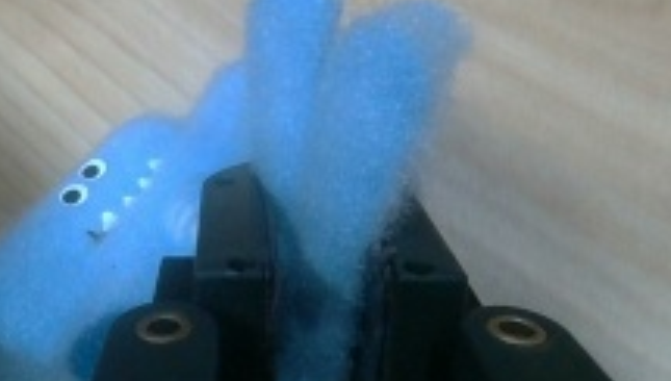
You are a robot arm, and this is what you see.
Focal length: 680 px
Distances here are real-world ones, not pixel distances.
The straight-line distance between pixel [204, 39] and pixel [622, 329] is 12.3 cm.
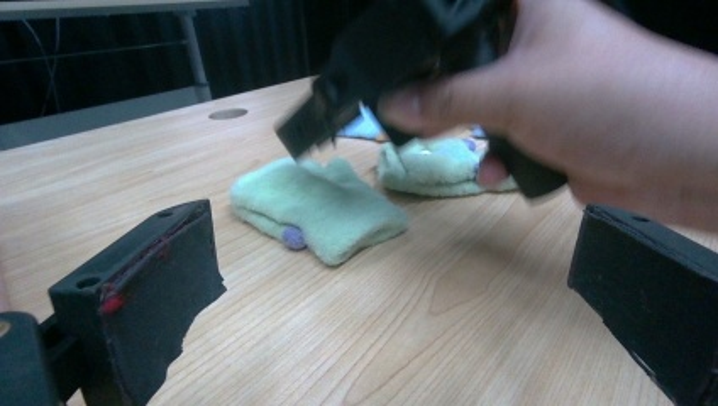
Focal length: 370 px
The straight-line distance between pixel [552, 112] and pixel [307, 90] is 50.1 cm.
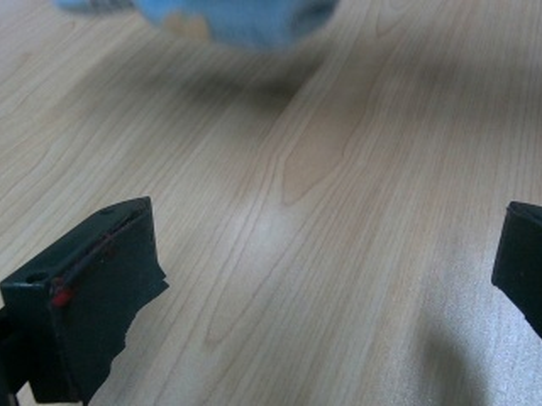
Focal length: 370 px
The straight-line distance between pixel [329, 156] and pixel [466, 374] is 9.6 cm.
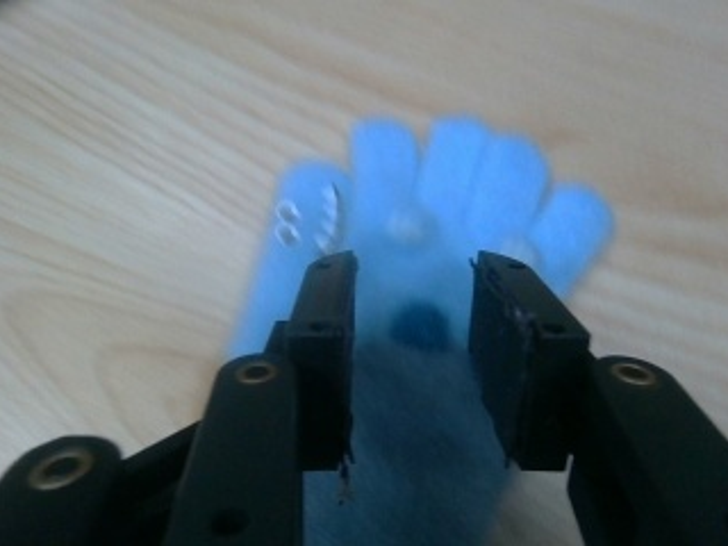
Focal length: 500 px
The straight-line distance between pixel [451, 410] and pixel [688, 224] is 9.9 cm.
